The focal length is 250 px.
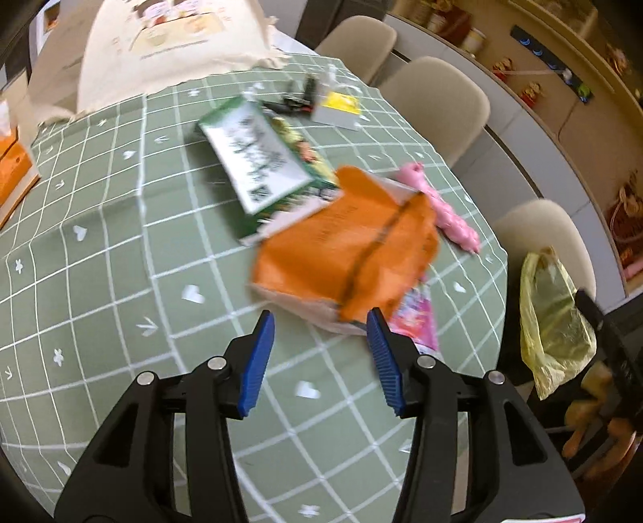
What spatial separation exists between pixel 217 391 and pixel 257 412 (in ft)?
0.32

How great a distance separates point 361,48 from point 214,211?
3.995 feet

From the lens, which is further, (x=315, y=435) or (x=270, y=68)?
(x=270, y=68)

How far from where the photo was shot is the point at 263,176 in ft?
0.60

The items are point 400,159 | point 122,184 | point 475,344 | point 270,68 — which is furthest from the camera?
point 270,68

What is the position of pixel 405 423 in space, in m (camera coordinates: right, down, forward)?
(0.073, 0.141, 0.163)

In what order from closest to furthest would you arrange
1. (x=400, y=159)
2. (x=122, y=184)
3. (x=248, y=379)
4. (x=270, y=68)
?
(x=248, y=379), (x=122, y=184), (x=400, y=159), (x=270, y=68)

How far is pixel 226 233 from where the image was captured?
0.19 m

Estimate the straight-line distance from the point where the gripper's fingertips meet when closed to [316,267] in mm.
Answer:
44

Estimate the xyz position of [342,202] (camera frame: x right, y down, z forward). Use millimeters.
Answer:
(20, -46, 208)

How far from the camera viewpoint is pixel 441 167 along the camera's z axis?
35.3cm

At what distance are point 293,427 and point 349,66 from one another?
135.1 cm

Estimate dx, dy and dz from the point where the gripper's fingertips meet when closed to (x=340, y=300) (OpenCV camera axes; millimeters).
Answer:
(14, -7, 24)

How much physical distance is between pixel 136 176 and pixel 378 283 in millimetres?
239

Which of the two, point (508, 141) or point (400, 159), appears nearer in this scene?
point (400, 159)

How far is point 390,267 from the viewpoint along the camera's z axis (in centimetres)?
15.8

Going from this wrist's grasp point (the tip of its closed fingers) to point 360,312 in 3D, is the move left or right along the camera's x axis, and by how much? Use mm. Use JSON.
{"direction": "right", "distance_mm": 26}

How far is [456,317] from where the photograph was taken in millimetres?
227

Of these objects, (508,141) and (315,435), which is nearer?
(315,435)

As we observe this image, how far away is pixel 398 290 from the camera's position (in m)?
0.16

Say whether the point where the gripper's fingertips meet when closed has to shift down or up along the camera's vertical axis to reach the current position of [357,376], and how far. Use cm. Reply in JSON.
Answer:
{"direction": "down", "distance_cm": 5.7}

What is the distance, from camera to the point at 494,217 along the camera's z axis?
82.1cm

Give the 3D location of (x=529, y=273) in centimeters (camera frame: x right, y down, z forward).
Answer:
(33.2, 2.7, 28.2)

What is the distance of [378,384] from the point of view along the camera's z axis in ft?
0.57

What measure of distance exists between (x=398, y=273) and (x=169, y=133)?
0.28m

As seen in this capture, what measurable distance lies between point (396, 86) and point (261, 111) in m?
0.85

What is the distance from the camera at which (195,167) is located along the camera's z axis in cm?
21.0
